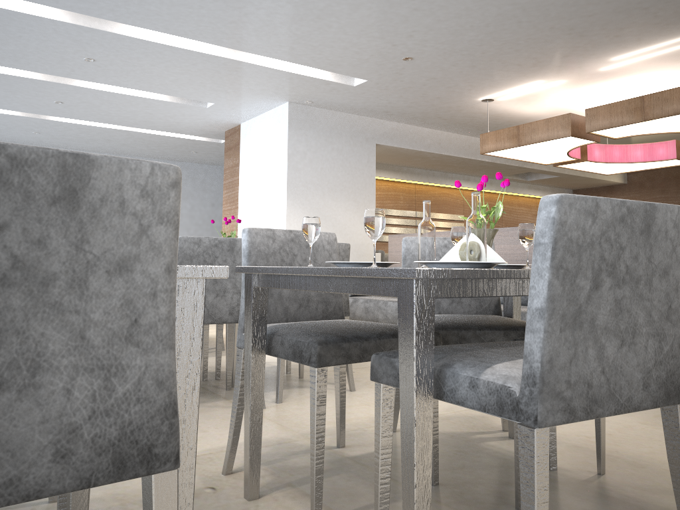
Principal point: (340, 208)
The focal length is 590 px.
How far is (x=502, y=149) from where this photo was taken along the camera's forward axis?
6232 mm

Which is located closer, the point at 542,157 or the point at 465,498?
the point at 465,498

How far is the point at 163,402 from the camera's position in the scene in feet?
2.37

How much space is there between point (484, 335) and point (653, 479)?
654 millimetres

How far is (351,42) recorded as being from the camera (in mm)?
4901

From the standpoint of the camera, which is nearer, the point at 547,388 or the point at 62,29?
the point at 547,388

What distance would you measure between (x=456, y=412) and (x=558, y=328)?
1784mm

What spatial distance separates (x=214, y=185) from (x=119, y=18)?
656 cm

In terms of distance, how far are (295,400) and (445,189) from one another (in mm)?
7308

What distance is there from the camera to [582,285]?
993mm

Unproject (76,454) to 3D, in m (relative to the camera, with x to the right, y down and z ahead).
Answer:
(-0.30, 0.27, 0.66)

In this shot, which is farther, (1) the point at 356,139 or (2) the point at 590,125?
(1) the point at 356,139

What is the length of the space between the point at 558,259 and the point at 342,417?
1.32 metres

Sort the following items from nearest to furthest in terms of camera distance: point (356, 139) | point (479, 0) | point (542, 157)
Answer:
1. point (479, 0)
2. point (542, 157)
3. point (356, 139)

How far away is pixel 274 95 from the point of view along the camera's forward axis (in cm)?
642

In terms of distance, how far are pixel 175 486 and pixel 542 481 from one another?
1.87 ft

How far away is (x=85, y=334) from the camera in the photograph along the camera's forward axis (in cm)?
67

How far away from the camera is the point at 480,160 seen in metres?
8.39

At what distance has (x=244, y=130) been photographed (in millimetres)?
7611

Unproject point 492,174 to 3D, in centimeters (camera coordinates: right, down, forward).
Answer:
(249, -56, 961)

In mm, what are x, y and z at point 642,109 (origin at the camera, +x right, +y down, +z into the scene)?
(2573, -841, 4994)

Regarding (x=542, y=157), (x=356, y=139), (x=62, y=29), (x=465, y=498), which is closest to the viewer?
(x=465, y=498)

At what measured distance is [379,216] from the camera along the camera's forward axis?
1.38 m
